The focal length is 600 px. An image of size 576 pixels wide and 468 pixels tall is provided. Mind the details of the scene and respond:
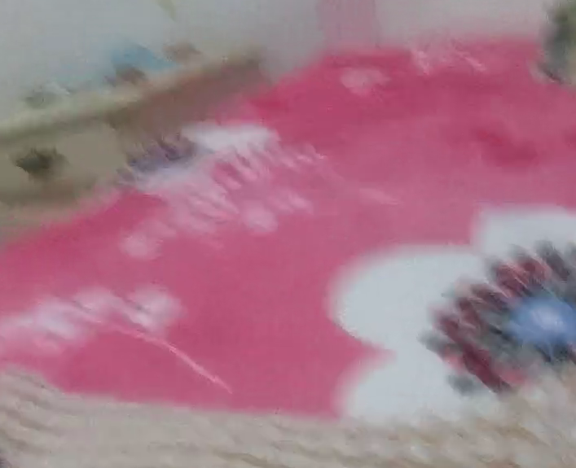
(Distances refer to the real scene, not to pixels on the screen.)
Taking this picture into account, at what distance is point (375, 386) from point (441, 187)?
22.1 cm

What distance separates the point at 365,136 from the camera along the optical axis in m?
0.591

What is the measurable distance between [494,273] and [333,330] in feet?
0.309

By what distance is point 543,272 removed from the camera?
1.006 feet

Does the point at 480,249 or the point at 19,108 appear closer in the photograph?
the point at 480,249

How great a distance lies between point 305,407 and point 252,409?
0.025 metres

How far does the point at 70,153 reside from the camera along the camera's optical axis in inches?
39.92

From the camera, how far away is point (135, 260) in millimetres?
434

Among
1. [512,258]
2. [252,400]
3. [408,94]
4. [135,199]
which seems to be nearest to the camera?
[252,400]

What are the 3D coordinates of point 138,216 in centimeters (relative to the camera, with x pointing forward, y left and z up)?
(51.6, 12.8, 1.7)

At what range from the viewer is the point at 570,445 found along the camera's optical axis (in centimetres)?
13.1

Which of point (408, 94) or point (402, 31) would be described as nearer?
point (408, 94)

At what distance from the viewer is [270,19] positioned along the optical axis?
1.152 metres

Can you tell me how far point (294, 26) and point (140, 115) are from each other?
1.239 ft

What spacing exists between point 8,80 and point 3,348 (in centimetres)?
106.5

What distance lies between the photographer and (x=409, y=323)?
0.297 m

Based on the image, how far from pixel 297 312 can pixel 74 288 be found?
18.1 centimetres

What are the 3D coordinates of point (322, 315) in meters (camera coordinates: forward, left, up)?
(0.322, -0.018, -0.043)

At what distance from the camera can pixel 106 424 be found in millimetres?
224

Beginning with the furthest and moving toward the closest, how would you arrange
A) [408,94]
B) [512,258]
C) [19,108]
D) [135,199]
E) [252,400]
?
[19,108] > [408,94] > [135,199] > [512,258] > [252,400]

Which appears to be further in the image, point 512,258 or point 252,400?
point 512,258

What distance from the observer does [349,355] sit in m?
0.285

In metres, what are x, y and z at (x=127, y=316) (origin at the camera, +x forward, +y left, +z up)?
(0.365, 0.099, -0.048)
